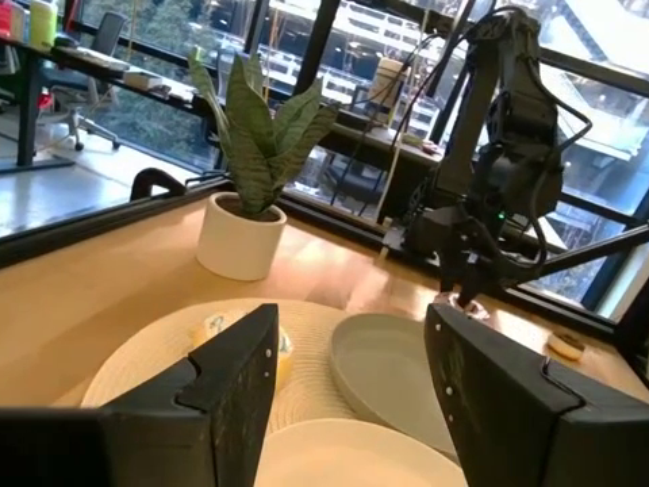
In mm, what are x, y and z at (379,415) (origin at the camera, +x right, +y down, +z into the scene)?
(40, 127, 320)

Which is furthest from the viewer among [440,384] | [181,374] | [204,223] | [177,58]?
[177,58]

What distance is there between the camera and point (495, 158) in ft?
1.709

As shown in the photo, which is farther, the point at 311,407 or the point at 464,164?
the point at 464,164

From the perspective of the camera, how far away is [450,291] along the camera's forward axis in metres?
0.626

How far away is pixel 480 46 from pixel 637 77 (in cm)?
277.1

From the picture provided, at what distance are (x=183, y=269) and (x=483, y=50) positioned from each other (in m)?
0.556

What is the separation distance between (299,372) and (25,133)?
3131 millimetres

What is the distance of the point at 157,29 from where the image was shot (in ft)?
10.874

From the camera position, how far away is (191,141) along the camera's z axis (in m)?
3.474

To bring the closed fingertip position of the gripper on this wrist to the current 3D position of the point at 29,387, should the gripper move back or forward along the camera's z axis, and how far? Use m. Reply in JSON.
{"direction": "forward", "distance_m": 0.161}

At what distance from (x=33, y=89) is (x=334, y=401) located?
3100 mm

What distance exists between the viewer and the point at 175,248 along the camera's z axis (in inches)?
20.67

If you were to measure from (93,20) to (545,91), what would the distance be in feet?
11.892

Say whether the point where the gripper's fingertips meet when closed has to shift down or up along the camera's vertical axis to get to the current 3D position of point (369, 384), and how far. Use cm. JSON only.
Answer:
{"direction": "down", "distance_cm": 10.6}

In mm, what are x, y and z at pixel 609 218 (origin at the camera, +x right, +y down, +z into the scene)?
(1952, -171, 3022)

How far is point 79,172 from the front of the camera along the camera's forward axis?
3049mm

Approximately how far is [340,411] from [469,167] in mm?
490

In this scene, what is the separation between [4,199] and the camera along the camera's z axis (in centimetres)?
233.6

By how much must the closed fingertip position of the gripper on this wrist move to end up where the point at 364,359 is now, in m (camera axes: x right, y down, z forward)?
(0.030, 0.092, 0.315)

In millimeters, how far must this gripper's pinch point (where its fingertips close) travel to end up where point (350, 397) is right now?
255

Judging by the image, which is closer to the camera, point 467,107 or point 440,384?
point 440,384

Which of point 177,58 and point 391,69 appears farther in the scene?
point 177,58

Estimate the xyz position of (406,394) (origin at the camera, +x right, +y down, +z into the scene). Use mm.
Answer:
(74, 137, 396)

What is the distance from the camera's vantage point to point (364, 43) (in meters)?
2.676

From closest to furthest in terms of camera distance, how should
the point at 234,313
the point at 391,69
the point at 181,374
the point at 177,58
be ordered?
1. the point at 181,374
2. the point at 234,313
3. the point at 391,69
4. the point at 177,58

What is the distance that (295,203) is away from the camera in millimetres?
819
